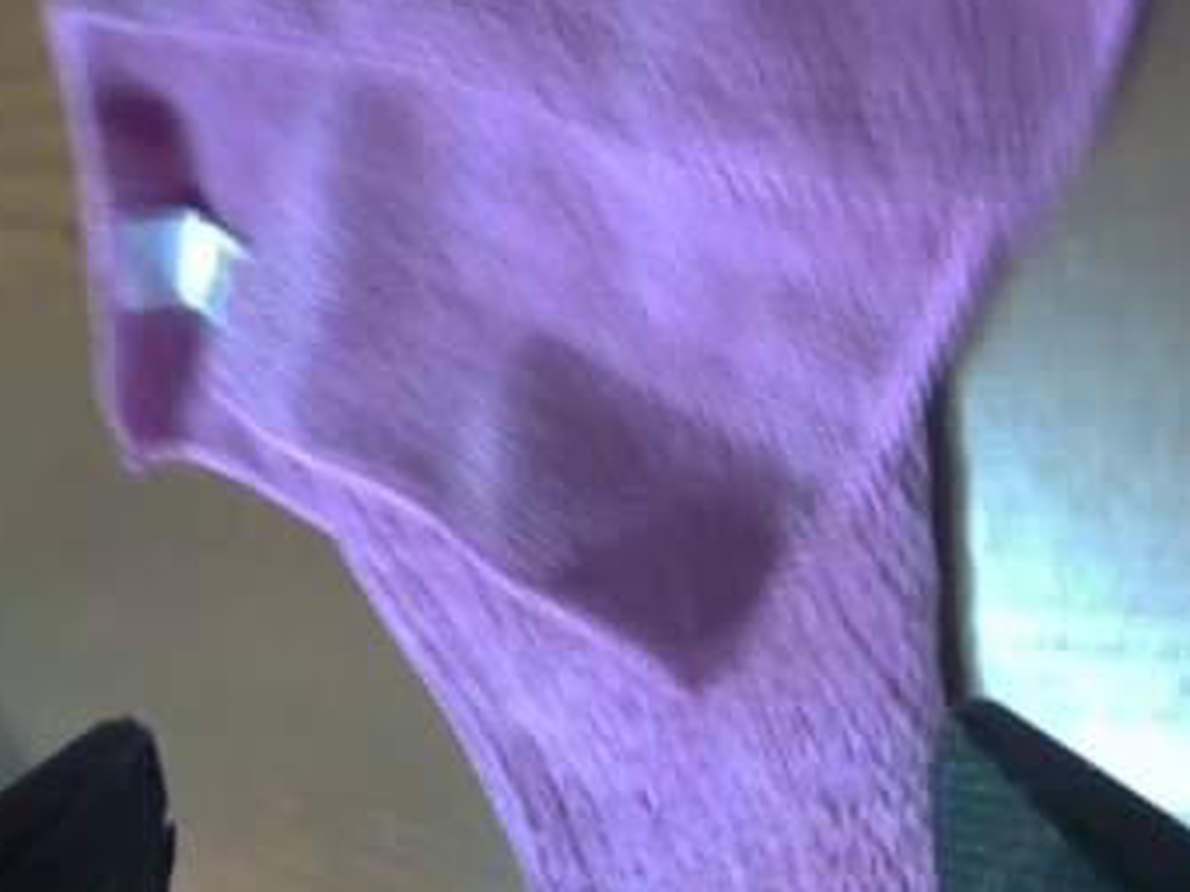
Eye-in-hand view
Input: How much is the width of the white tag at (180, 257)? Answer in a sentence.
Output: A grasp on the white tag at (180, 257) requires a jaw opening of about 0.025 m.
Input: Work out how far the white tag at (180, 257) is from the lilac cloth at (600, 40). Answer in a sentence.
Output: Going straight from the white tag at (180, 257) to the lilac cloth at (600, 40) covers 0.108 m.
